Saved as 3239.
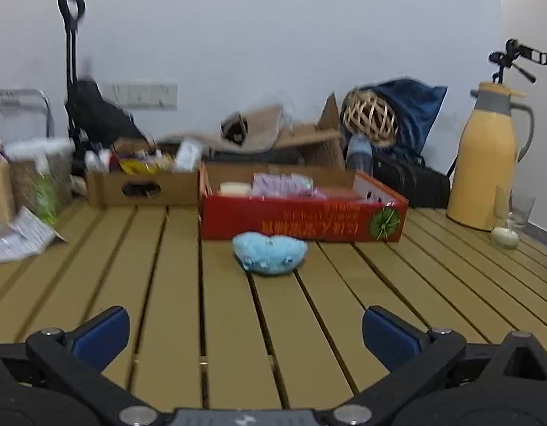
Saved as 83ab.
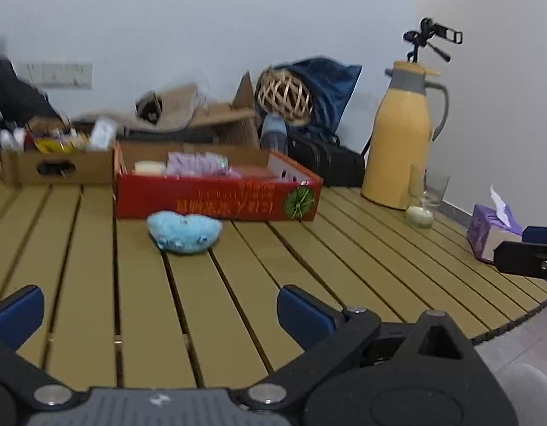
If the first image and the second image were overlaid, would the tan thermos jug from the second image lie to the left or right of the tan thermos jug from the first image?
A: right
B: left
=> B
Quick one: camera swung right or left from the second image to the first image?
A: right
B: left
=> B
